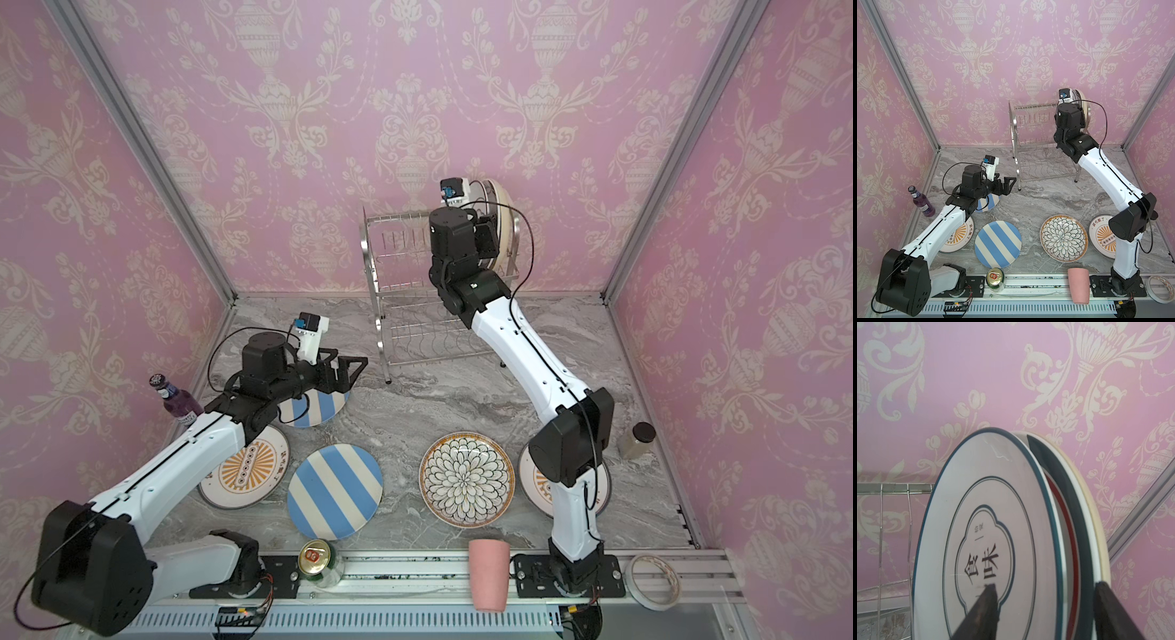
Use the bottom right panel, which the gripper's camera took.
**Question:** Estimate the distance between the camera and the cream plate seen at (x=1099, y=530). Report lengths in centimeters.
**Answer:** 11.5

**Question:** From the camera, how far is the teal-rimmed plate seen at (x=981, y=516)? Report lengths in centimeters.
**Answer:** 18.3

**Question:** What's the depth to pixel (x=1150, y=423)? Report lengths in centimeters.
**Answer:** 37.8

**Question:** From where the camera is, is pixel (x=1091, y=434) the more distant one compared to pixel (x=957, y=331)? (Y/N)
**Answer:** Y

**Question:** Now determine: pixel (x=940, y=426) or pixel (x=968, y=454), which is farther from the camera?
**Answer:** pixel (x=940, y=426)

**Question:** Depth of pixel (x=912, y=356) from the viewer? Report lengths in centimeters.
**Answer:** 25.1

